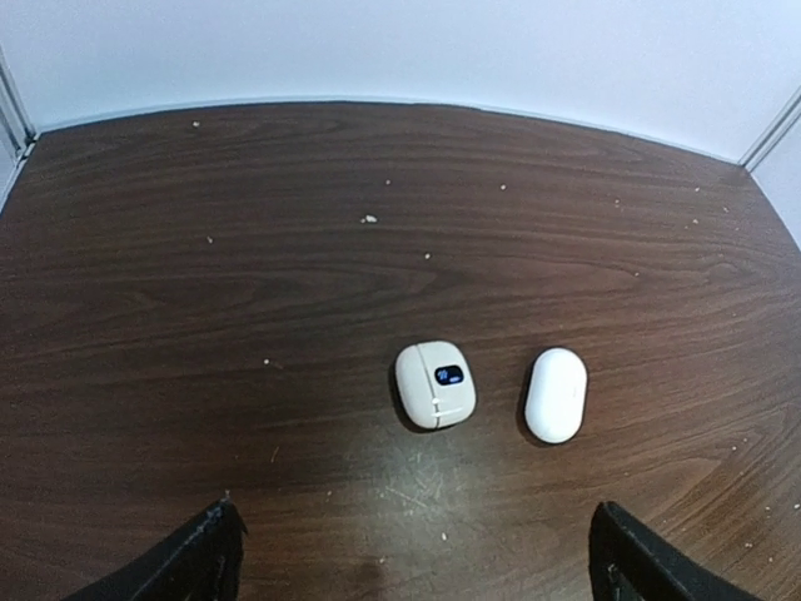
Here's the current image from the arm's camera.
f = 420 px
the white charging case located at (432, 372) ahead of fingertips along the approach axis (cm):
15.0
the white charging case located at (432, 372) lateral offset from jaws (cm):
right by 1.0
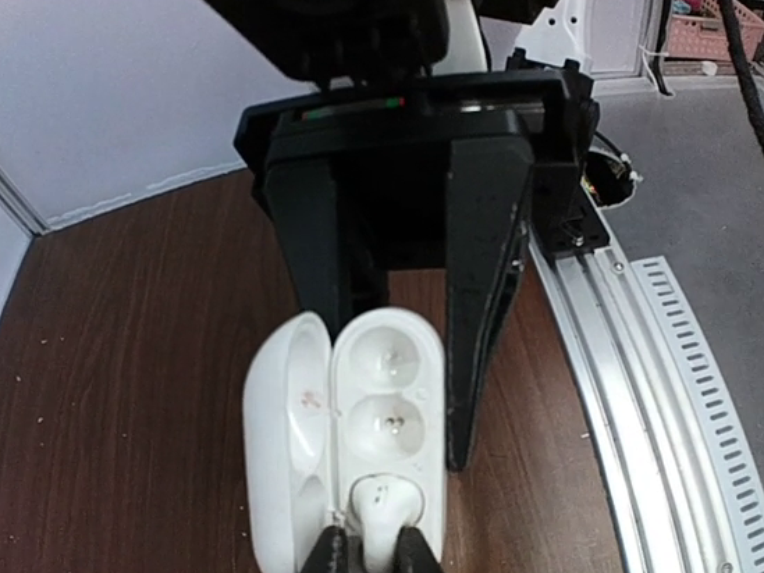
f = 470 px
the white charging case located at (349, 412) ahead of fingertips along the approach axis (cm):
1.6
the earbud lateral offset from jaws (cm):
right by 0.3
